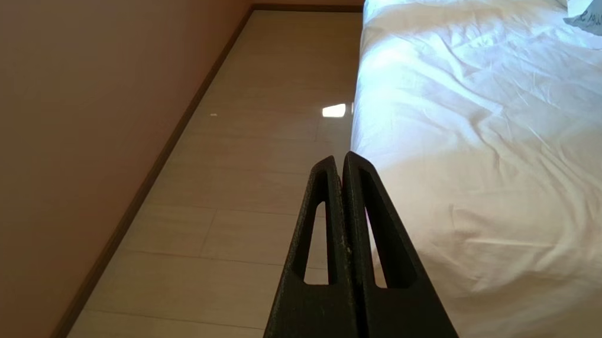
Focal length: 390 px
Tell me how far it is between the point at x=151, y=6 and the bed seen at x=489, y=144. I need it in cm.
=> I'd say 126.0 centimeters.
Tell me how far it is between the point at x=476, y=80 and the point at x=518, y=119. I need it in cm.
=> I'd say 13.8 centimeters.
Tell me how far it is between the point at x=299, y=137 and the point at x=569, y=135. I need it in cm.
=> I'd say 112.2 centimeters.
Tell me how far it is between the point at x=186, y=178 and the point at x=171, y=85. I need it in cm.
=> I'd say 39.1 centimeters.
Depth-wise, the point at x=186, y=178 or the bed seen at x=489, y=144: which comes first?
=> The bed seen at x=489, y=144.
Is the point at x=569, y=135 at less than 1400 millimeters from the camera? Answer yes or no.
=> Yes
